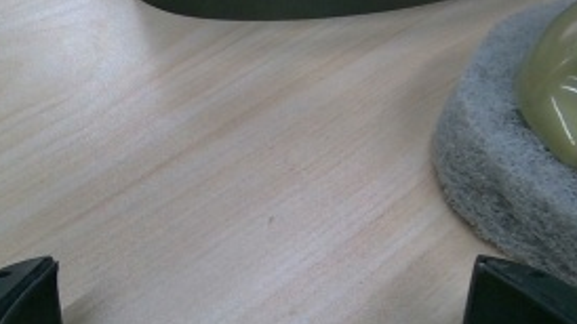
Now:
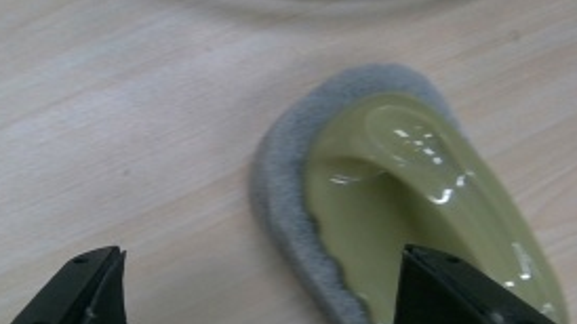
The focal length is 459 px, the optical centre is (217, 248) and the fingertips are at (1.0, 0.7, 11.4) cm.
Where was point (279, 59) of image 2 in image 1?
[407, 68]
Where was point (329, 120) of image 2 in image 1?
[525, 57]
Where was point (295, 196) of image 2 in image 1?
[538, 151]
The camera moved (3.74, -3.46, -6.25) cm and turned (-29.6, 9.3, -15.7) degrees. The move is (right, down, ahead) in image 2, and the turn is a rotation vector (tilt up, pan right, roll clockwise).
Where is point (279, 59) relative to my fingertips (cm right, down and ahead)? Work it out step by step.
Same point in image 1: (407, 68)
Lens distortion: small
Corrected for the turn = (407, 68) rotated by (29.6, -9.3, 15.7) degrees = (472, -197)
Parallax in y = -197 - 59 = -256 px
Pixels from centre = -197 - 248 = -445 px
Depth = (focal length * move down - pixels from centre * move ahead) / parallax = (459 * (-3.46) - (-445) * (-6.25)) / (-256) = (-1588.14 - 2781.25) / (-256) = -4369.39 / (-256) = 17.1 cm
Right of the camera = (x - centre x) * depth / focal length = (279 - 217) * 17.1 / 459 = 2.3 cm
Down from the camera = (y - centre y) * depth / focal length = (59 - 248) * 17.1 / 459 = -7.0 cm
From the fingertips = (right, down, depth) - fingertips = (2.3, -7.0, 17.1) - (1.0, 0.7, 11.4) = (1.3, -7.7, 5.7) cm
Between the fingers? no
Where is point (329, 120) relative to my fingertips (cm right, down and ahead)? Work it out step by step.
Same point in image 1: (525, 57)
Lens distortion: small
Corrected for the turn = (525, 57) rotated by (29.6, -9.3, 15.7) degrees = (600, -152)
Parallax in y = -152 - 120 = -272 px
Pixels from centre = -152 - 248 = -400 px
Depth = (focal length * move down - pixels from centre * move ahead) / parallax = (459 * (-3.46) - (-400) * (-6.25)) / (-272) = (-1588.14 - 2500) / (-272) = -4088.14 / (-272) = 15.0 cm
Right of the camera = (x - centre x) * depth / focal length = (329 - 217) * 15.0 / 459 = 3.7 cm
Down from the camera = (y - centre y) * depth / focal length = (120 - 248) * 15.0 / 459 = -4.2 cm
From the fingertips = (right, down, depth) - fingertips = (3.7, -4.2, 15.0) - (1.0, 0.7, 11.4) = (2.7, -4.9, 3.6) cm
Between the fingers? no
